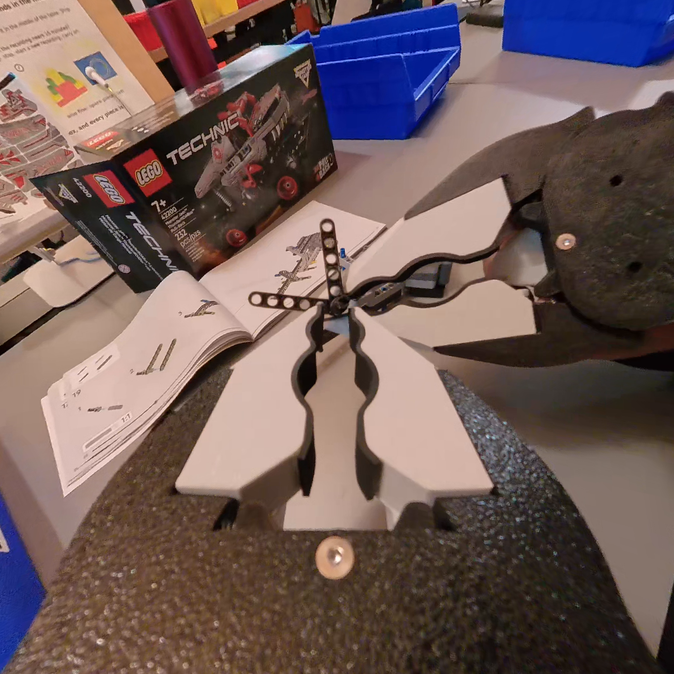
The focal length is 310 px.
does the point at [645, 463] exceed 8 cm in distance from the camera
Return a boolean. True
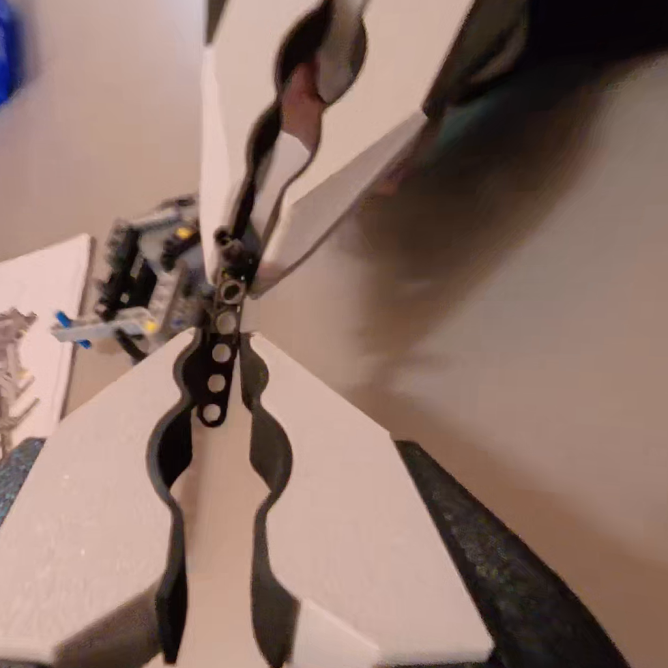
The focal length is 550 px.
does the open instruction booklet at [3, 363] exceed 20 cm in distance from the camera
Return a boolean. True
